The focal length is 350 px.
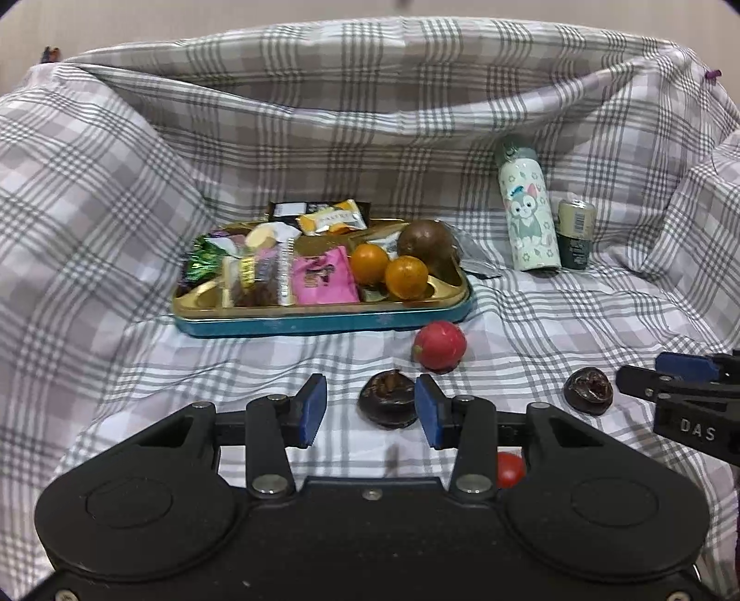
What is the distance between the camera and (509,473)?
0.542 feet

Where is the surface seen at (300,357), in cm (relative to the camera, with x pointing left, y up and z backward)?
(6.1, -4.7, -27.9)

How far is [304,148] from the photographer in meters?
0.404

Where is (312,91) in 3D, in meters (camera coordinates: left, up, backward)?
(0.080, 0.275, -0.387)

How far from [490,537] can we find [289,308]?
26.5 centimetres

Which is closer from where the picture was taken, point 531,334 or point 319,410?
point 319,410

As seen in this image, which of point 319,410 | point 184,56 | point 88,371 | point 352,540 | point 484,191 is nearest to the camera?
point 352,540

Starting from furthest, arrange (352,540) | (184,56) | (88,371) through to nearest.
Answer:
(184,56) → (88,371) → (352,540)

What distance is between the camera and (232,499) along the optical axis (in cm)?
5.2

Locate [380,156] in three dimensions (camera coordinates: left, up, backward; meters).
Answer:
(-0.009, 0.191, -0.429)

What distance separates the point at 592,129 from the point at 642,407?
0.377m

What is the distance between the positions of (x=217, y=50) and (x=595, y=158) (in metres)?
0.523

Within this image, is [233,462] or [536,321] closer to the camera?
[233,462]

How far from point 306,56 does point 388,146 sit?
0.513 feet

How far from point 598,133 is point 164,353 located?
23.45 inches

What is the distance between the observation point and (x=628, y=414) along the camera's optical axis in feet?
0.714

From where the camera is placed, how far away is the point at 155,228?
33.8 cm

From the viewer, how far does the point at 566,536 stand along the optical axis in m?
0.041

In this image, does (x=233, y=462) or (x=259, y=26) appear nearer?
(x=233, y=462)

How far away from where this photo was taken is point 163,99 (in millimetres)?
327

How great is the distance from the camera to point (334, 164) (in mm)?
433

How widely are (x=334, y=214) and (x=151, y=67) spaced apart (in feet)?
1.101

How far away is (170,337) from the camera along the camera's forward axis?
0.292 metres
